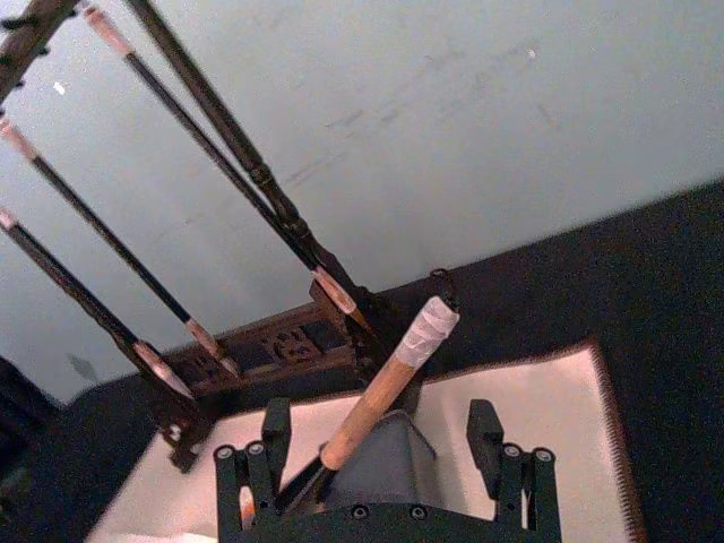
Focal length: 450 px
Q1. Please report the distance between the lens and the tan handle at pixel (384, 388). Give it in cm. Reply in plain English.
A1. About 20.5 cm.

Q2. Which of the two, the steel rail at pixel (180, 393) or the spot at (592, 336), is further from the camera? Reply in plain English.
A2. I don't see any steel rail in this image.

